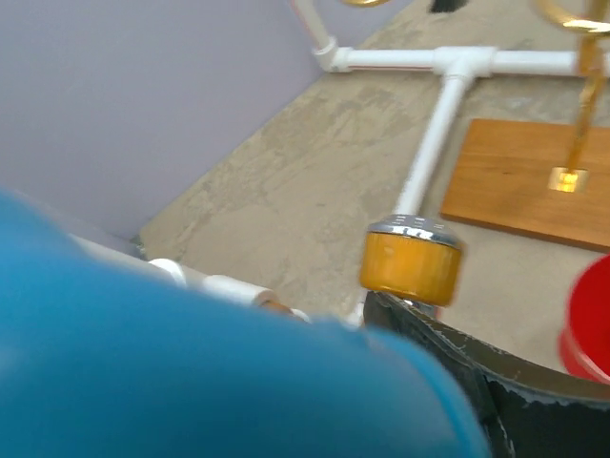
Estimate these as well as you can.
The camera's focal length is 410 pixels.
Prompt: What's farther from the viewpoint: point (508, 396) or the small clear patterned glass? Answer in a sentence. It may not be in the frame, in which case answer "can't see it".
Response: can't see it

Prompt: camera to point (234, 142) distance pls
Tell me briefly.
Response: 64.6 centimetres.

